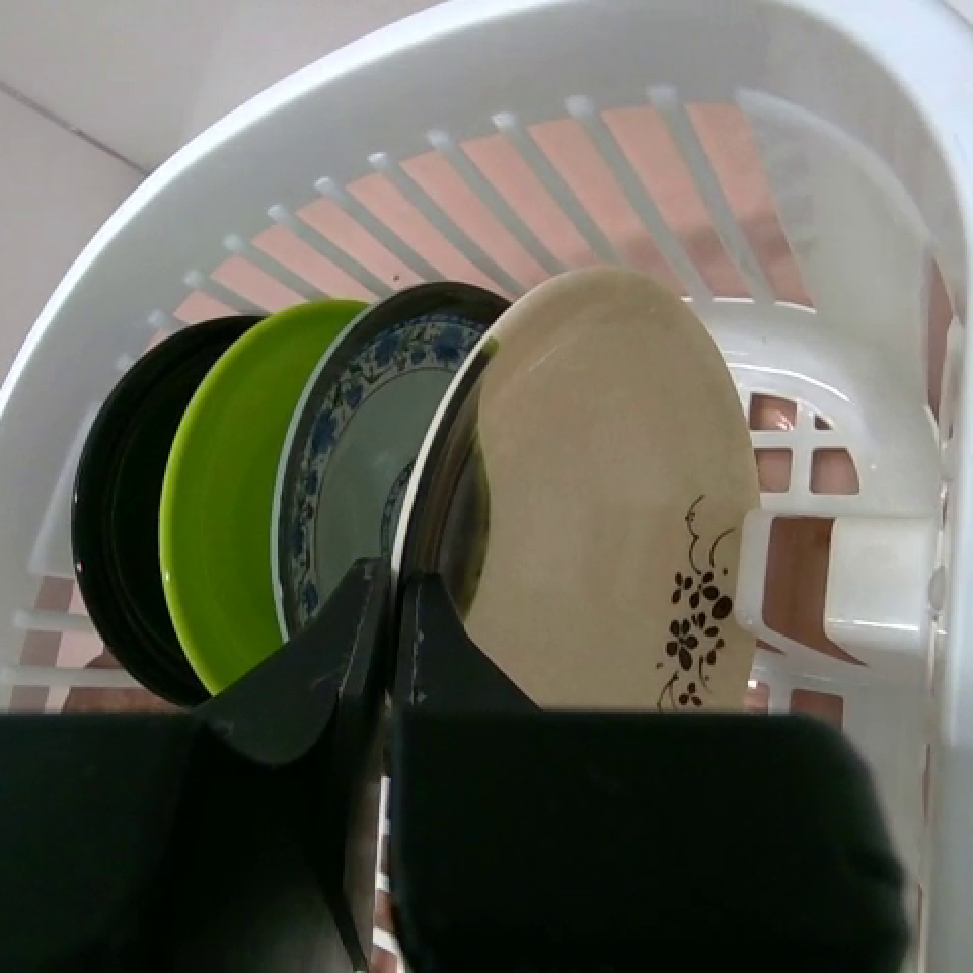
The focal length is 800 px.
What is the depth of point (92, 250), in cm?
26.8
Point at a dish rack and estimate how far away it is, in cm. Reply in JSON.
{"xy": [830, 171], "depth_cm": 16.5}
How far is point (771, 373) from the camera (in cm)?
27.6
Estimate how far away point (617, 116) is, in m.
0.193
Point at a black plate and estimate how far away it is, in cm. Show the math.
Location: (128, 446)
Endpoints: (131, 671), (176, 334)
Span in the image = √((176 - 131)² + (671 - 334)²) = 340 px
True span ≈ 11.4 cm
Distance = focal length × true span / span in the image = 800 × 11.4 / 340 = 26.8 cm
